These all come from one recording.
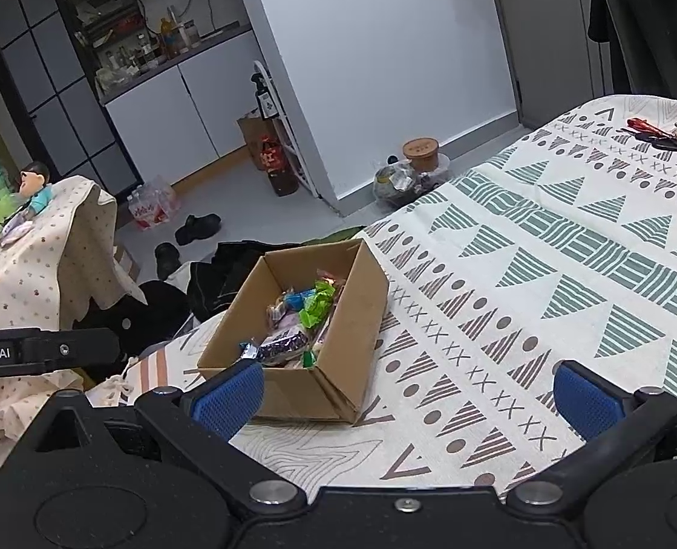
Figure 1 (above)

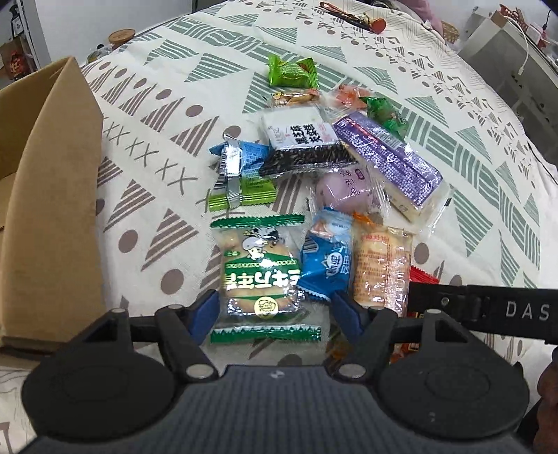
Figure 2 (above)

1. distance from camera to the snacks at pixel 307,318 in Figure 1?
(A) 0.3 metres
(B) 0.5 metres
B
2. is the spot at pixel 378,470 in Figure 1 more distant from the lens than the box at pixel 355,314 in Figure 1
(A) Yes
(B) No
B
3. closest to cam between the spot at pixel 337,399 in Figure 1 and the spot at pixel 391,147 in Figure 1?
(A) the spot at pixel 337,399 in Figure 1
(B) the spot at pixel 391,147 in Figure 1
A
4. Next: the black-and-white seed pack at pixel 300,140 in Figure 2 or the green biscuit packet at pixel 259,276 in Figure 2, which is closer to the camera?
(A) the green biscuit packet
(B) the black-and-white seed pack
A
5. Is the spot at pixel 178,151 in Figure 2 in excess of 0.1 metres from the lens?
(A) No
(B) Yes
B
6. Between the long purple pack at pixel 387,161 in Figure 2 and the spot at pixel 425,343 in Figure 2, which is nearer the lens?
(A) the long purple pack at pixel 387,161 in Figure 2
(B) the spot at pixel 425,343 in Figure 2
B
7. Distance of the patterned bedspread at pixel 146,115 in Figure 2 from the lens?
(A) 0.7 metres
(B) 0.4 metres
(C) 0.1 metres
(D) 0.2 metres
D
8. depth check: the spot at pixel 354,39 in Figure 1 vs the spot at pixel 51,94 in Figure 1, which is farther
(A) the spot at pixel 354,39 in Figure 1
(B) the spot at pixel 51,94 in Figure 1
B
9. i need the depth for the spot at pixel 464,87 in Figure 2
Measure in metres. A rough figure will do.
0.4 metres
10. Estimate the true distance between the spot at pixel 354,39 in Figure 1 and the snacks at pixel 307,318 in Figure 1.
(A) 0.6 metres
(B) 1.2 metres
B
